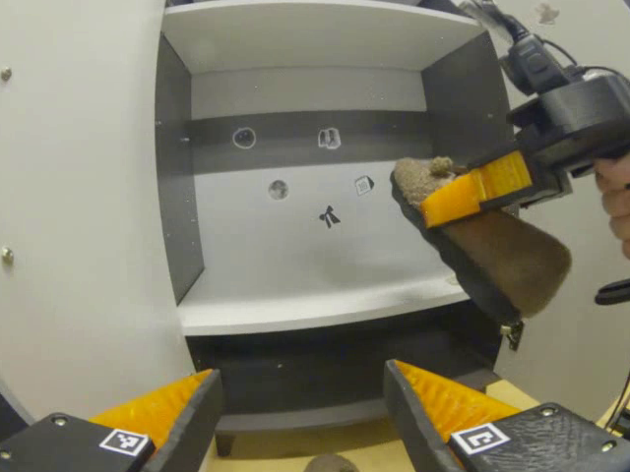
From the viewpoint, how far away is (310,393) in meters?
0.481

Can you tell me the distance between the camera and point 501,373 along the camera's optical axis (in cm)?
41.1

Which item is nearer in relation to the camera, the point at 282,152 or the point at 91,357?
the point at 91,357

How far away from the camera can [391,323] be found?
65.6cm

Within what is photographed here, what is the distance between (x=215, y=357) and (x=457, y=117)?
709mm

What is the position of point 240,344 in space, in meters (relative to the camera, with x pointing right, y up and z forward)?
(-0.155, -0.268, 0.627)

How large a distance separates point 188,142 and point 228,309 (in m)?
0.343

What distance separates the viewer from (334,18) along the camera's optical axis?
0.351m

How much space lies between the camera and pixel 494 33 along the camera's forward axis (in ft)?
1.085

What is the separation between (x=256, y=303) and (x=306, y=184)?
0.282 metres

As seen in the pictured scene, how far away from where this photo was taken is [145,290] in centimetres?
25.8

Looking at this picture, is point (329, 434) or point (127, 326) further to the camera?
point (329, 434)

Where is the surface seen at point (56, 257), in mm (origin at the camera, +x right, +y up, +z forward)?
(-147, -17, 135)

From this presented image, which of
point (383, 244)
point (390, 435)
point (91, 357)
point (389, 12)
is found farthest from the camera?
point (383, 244)

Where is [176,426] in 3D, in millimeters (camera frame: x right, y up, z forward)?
(-51, -85, 91)

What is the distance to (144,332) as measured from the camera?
0.786 feet

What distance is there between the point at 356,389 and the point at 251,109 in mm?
603

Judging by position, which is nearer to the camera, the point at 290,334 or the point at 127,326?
the point at 127,326

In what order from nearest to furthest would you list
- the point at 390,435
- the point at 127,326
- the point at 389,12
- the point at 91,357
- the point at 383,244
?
the point at 91,357, the point at 127,326, the point at 389,12, the point at 390,435, the point at 383,244

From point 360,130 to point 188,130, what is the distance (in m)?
0.328

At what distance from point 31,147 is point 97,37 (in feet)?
0.414

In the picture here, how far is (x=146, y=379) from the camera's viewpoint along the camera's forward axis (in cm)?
22.2

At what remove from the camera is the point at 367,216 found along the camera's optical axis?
617 mm
